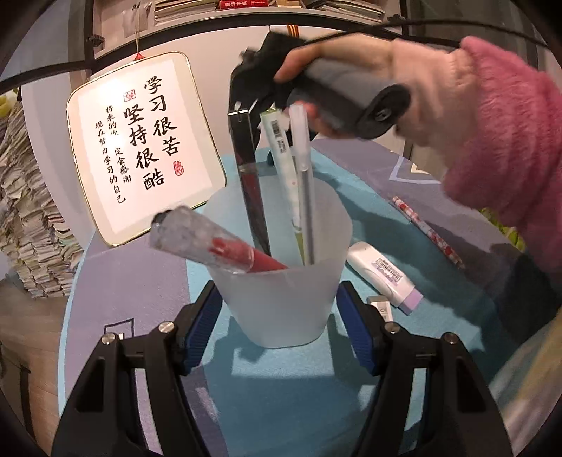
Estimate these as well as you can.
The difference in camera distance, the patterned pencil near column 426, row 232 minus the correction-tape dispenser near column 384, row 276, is 5 cm.
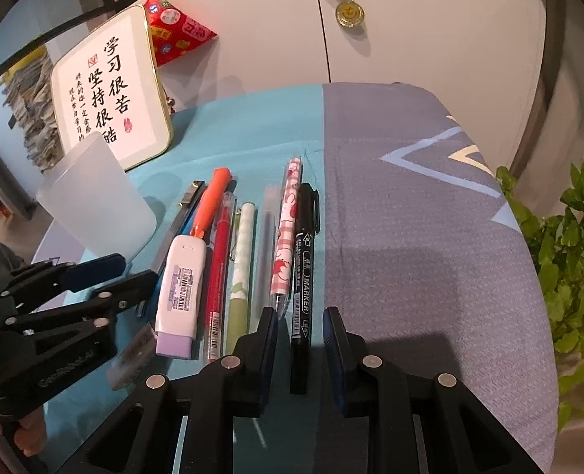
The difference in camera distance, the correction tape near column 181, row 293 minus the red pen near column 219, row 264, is -2 cm.
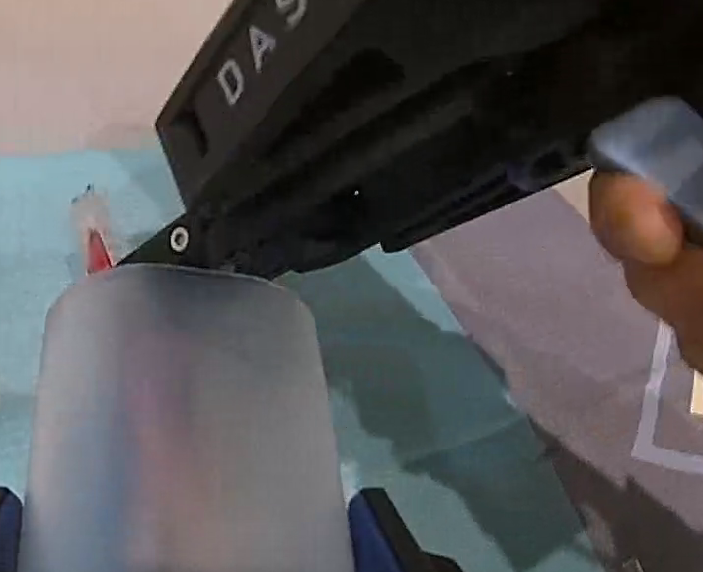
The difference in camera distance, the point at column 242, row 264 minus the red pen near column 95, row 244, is -8 cm.
